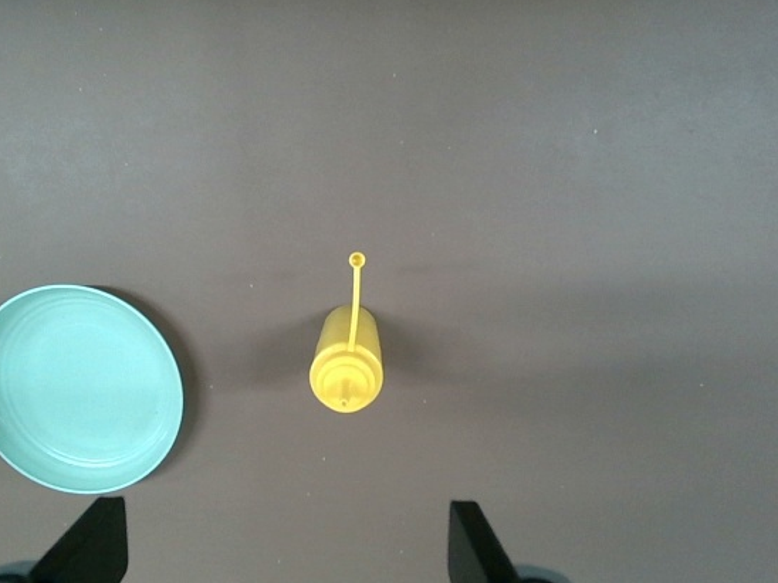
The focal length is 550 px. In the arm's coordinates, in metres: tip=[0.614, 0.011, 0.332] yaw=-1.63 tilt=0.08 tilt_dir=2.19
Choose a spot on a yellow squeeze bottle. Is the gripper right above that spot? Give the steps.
Yellow squeeze bottle: at (345, 373)
Where the gripper would land: (326, 357)
Gap right in the picture ≈ 0.013 m
Gap up in the picture ≈ -0.009 m
Picture right, in the arm's axes = (cos(yaw), sin(yaw)) = (cos(-1.63), sin(-1.63)) = (-0.059, -0.998)
Picture up, in the arm's axes = (-sin(yaw), cos(yaw)) = (0.998, -0.059)
Move = gap right × picture right + gap up × picture up = 0.013 × (-0.059, -0.998) + (-0.009) × (0.998, -0.059) = (-0.010, -0.012) m
Target = tip + move = (0.614, 0.011) + (-0.010, -0.012) = (0.604, -0.001) m
Distance to move = √((-0.010)² + (-0.012)²) = 0.016 m
Lined up (within 0.02 m)? 0.016 < 0.02, so yes
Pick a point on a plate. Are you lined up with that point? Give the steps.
Plate: at (74, 378)
Where the gripper would land: (326, 357)
Gap right in the picture ≈ -0.244 m
Gap up in the picture ≈ -0.057 m
Picture right, in the arm's axes = (cos(yaw), sin(yaw)) = (cos(-1.63), sin(-1.63)) = (-0.059, -0.998)
Picture up, in the arm's axes = (-sin(yaw), cos(yaw)) = (0.998, -0.059)
Move = gap right × picture right + gap up × picture up = -0.244 × (-0.059, -0.998) + (-0.057) × (0.998, -0.059) = (-0.042, 0.247) m
Target = tip + move = (0.614, 0.011) + (-0.042, 0.247) = (0.572, 0.258) m
Distance to move = √((-0.042)² + 0.247²) = 0.251 m
Lined up (within 0.02 m)? 0.251 ≥ 0.02, so no
